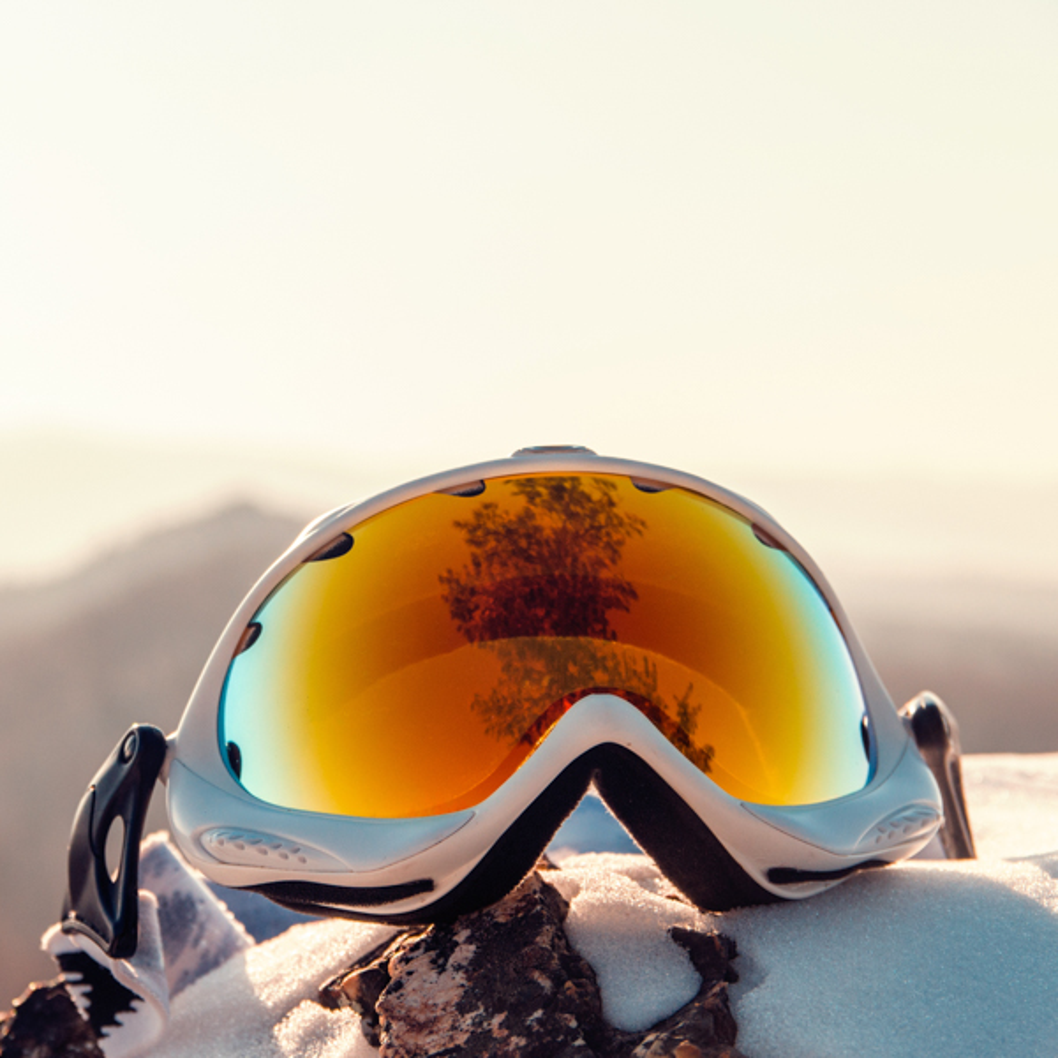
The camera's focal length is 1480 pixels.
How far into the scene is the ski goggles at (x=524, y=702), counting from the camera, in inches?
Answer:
13 in
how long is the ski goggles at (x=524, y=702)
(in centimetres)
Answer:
19 cm
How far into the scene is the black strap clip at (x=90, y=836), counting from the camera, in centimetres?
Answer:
35 cm
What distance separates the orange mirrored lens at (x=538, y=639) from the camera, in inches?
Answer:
13 in
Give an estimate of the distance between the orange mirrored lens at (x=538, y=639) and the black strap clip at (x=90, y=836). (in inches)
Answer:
5 in
